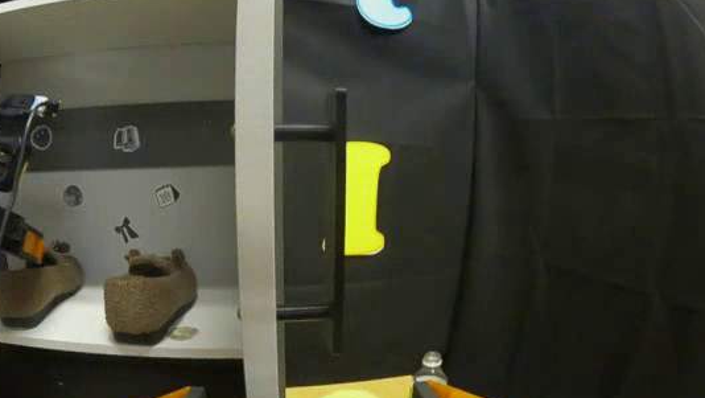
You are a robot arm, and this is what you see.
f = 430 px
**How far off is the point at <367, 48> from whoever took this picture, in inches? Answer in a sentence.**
The point at <367, 48> lies at roughly 42.9 in from the camera.

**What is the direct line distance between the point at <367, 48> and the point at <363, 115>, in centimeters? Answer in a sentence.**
Going straight from the point at <367, 48> to the point at <363, 115> covers 21.6 cm.

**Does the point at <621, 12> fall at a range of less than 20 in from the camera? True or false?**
false

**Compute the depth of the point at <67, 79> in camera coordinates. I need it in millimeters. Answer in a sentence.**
Along the camera's viewing axis, the point at <67, 79> is 599 mm out.

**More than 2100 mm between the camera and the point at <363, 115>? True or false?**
false

